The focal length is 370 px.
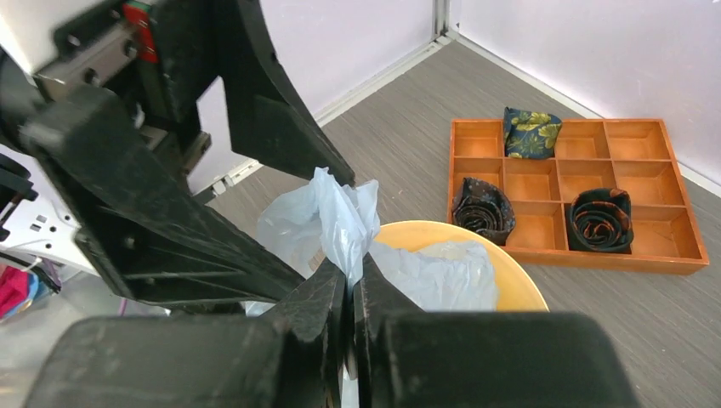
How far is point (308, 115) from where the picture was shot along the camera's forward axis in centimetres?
19.8

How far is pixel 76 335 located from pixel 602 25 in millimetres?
787

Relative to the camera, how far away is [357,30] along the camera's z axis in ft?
2.574

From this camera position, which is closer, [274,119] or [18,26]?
[18,26]

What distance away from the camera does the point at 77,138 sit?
0.093m

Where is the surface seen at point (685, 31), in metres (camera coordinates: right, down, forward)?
(0.470, -0.252, 0.520)

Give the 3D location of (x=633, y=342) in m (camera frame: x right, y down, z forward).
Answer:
(0.382, 0.185, 0.500)

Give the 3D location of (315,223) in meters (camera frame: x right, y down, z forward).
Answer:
(-0.019, 0.007, 0.167)

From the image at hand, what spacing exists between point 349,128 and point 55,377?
77.8 centimetres

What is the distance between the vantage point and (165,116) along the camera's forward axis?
15.6 cm

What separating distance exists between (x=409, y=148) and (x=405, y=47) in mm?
320

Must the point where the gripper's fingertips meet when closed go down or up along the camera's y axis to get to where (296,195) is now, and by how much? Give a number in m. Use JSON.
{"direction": "up", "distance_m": 0.024}

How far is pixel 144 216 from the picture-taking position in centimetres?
11.4

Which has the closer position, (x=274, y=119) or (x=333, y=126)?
(x=274, y=119)

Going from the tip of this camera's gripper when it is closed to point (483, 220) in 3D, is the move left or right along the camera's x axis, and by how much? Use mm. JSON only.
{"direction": "right", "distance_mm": 208}

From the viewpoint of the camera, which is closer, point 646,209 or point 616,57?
point 646,209

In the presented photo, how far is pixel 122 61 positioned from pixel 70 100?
37 mm

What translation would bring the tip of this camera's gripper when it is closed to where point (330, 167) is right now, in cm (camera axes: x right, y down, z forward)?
(-1.2, -4.2, 6.0)

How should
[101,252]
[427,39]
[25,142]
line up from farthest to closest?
[427,39] → [101,252] → [25,142]

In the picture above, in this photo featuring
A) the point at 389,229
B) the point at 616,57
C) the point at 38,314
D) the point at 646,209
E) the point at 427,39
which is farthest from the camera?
the point at 427,39

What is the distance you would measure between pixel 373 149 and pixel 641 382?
0.557m

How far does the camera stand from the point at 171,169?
6.39 inches

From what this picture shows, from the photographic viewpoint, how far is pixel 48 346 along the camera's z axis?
65.8 cm

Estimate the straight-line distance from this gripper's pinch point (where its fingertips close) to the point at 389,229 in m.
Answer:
0.234

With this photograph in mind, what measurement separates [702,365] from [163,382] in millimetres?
672

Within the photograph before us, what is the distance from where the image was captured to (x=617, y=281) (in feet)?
1.778

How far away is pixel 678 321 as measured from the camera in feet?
1.652
